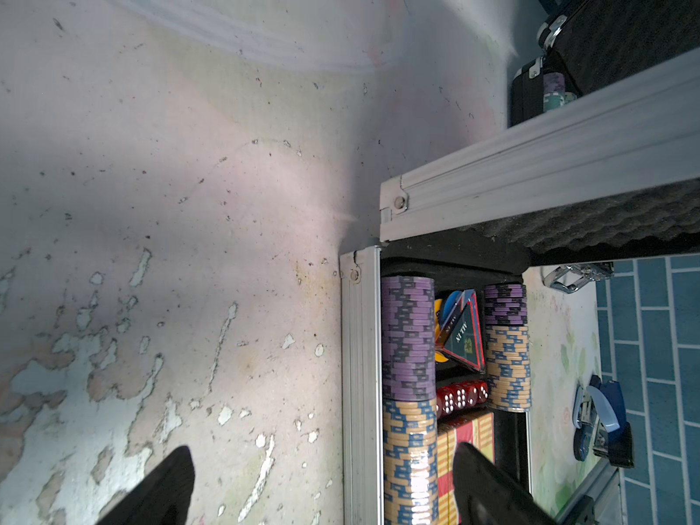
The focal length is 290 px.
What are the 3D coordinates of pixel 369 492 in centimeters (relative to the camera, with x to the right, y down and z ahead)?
(1.0, 12.3, 16.5)

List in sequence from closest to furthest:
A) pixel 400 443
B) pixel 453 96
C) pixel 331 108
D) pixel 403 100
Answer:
pixel 400 443
pixel 331 108
pixel 403 100
pixel 453 96

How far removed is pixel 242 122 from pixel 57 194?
0.287ft

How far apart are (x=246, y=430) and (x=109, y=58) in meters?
0.172

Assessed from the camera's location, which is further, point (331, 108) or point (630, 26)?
point (630, 26)

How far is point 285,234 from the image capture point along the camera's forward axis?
16.8 cm

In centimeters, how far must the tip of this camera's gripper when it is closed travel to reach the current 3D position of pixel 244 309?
8.0

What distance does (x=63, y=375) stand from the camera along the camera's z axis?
0.102m

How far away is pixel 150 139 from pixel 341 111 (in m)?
0.121

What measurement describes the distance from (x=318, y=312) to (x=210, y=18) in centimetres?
15.8

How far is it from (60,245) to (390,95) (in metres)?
0.228

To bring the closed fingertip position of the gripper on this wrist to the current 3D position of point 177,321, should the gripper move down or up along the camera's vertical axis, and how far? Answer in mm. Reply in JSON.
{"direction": "up", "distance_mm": 28}

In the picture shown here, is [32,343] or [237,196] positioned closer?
[32,343]

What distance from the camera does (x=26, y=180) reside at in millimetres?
100

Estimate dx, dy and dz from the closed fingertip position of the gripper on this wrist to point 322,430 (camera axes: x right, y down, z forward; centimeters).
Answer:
(-0.9, 4.3, 8.3)

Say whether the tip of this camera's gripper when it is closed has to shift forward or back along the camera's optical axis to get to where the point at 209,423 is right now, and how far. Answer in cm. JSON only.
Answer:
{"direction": "forward", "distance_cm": 4.2}

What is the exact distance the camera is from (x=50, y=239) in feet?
0.338

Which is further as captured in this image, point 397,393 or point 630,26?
point 630,26

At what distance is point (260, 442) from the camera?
0.493ft

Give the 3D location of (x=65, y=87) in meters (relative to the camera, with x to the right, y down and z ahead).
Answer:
(-0.113, -0.065, 0.109)

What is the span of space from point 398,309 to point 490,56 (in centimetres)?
33.8

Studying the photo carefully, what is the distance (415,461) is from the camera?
16.4 centimetres

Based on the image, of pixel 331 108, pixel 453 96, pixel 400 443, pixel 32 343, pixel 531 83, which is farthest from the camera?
pixel 531 83

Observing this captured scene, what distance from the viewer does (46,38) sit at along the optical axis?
0.106 m

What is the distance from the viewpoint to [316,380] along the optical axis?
0.175m

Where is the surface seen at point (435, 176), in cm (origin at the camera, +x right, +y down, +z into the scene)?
(4.2, -4.0, 15.2)

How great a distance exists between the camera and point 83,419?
105 millimetres
